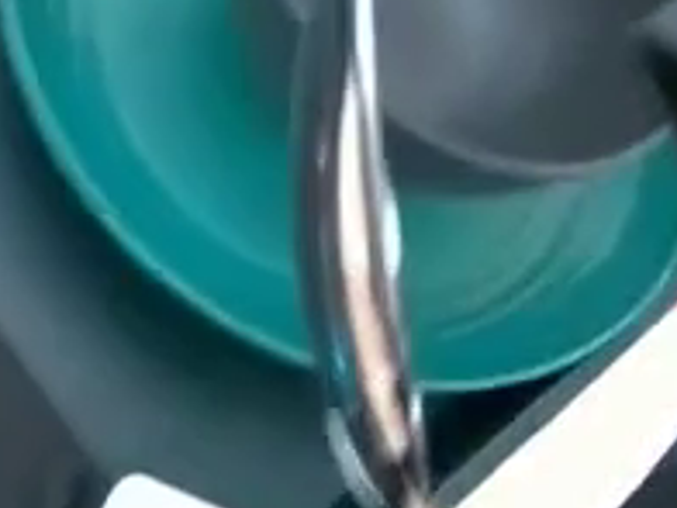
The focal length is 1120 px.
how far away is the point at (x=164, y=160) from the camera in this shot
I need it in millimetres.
358 millimetres, roughly.

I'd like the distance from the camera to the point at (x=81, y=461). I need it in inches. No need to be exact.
I'd estimate 13 inches.

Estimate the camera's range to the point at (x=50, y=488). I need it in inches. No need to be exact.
I'd estimate 12 inches.

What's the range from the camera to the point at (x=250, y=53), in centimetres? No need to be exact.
Looks like 34 centimetres.

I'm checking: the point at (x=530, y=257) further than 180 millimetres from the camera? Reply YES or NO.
YES

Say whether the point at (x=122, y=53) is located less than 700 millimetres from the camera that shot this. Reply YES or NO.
YES

